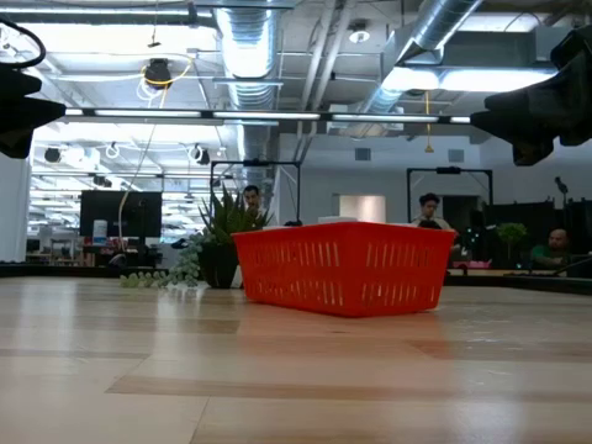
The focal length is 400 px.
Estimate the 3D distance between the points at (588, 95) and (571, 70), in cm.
3.0
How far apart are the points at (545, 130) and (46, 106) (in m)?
0.51
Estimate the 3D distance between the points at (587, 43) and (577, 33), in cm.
1.6
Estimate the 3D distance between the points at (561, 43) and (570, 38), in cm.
1.4
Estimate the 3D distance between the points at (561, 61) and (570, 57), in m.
0.01
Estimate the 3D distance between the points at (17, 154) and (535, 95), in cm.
52.4
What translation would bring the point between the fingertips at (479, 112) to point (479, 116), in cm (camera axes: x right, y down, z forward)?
0.9, -0.1, 1.6
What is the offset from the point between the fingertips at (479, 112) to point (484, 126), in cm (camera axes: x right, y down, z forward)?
1.3, 1.0, 1.4
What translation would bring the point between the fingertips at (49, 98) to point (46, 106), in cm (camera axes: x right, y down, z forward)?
-1.4, 0.2, 2.0
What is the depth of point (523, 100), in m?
0.37
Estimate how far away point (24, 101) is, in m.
0.40
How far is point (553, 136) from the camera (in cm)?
42.1
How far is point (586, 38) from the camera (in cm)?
37.8
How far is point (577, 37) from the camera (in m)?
0.39
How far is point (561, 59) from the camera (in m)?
0.42
